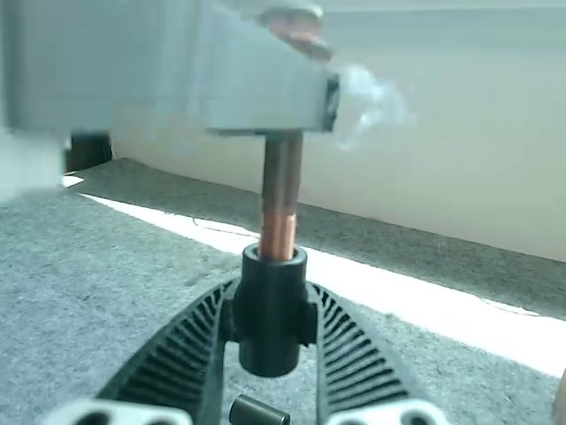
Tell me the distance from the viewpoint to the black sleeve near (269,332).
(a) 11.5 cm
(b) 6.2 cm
(a) 11.5 cm
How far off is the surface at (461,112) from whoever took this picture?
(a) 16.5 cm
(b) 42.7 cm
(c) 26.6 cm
(b) 42.7 cm
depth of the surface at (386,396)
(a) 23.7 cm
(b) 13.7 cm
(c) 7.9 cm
(c) 7.9 cm
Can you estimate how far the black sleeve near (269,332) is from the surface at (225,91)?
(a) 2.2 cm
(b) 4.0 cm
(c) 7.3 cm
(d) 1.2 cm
(c) 7.3 cm
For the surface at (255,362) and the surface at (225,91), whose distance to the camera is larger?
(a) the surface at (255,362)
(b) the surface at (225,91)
(a) the surface at (255,362)
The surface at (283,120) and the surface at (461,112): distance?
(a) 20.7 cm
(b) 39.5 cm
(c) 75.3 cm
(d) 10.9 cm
(b) 39.5 cm
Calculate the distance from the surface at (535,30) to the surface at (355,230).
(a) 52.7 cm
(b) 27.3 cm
(b) 27.3 cm
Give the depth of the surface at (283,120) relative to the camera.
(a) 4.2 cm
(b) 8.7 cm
(b) 8.7 cm
